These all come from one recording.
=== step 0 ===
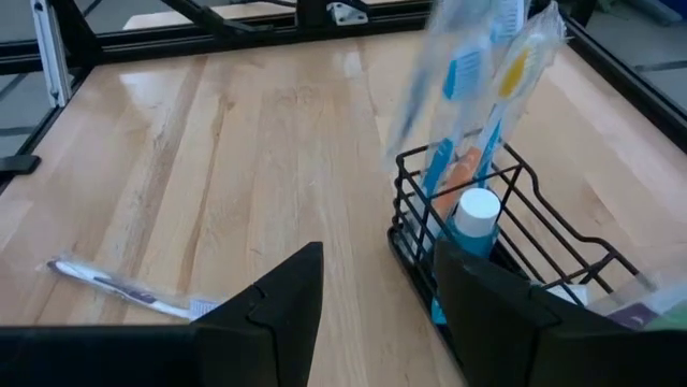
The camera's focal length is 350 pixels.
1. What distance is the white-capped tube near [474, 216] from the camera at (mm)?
194
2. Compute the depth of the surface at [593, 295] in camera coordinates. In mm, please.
261
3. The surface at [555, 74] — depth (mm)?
454
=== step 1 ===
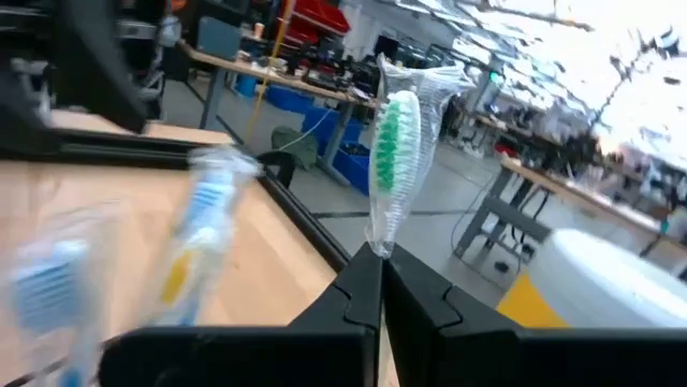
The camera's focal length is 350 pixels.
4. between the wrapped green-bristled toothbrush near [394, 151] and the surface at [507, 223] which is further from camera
surface at [507, 223]
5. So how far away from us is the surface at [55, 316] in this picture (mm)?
91
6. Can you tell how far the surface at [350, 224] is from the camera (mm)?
2536
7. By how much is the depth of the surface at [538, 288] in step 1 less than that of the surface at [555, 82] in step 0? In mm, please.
250
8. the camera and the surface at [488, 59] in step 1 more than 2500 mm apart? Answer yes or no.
yes
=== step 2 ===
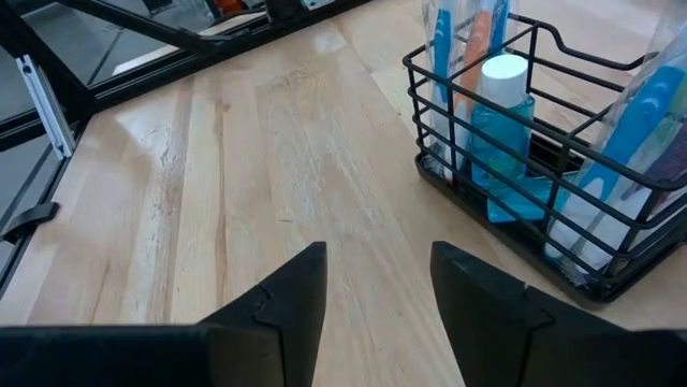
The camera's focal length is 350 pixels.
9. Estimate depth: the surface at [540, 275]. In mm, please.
207
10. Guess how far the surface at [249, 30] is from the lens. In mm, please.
551
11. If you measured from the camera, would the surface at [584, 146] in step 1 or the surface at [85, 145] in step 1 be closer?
surface at [85, 145] in step 1
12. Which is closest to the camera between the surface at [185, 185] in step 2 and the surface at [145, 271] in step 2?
surface at [145, 271] in step 2
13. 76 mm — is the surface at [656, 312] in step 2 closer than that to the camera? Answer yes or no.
no
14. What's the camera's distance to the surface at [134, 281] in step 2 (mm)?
295
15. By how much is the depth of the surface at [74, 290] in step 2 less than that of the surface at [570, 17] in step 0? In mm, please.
208
